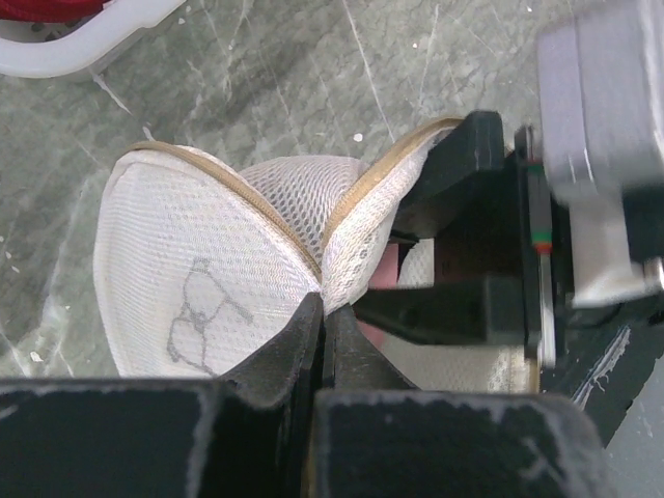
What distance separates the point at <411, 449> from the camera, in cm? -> Estimated at 3.1 cm.
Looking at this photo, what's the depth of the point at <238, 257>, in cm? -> Roughly 15.8 cm.
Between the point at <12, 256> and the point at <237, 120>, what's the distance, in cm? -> Roughly 15.9 cm in a straight line.
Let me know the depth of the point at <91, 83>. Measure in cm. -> 28.8 cm.
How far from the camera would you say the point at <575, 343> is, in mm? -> Roughly 381 mm.
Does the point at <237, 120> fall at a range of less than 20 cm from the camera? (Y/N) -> N
